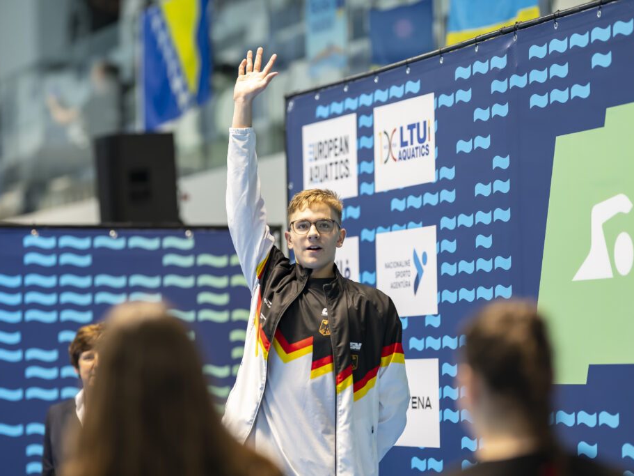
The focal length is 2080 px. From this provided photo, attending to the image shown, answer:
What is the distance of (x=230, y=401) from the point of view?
7070 millimetres

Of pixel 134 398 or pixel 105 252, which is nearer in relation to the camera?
pixel 134 398

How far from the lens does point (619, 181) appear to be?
7110 millimetres

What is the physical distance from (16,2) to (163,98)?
24.1ft

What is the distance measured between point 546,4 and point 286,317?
4723mm

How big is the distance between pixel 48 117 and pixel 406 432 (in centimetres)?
1619

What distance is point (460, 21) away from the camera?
40.5 ft

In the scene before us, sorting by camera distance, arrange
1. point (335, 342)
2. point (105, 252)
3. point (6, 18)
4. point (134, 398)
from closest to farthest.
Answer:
point (134, 398) → point (335, 342) → point (105, 252) → point (6, 18)

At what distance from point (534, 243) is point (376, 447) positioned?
3.77 feet

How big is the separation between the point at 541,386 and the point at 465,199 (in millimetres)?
5328

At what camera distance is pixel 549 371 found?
3.08 m

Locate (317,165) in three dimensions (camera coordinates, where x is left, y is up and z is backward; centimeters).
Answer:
(0, 35, -999)

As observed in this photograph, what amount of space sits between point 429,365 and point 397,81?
4.24 ft

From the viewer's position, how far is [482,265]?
8172 millimetres

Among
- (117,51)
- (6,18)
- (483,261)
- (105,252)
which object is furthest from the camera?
(6,18)

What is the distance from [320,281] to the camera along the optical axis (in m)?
7.09

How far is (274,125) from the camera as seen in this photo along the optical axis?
17.0m

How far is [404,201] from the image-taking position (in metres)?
9.01

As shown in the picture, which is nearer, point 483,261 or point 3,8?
point 483,261

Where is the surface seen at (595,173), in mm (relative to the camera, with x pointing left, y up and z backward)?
(-975, 227, -7301)

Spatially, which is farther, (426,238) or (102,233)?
(102,233)

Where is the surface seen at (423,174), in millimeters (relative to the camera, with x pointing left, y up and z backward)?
(-449, 267, -8797)

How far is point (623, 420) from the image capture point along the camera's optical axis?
695 centimetres
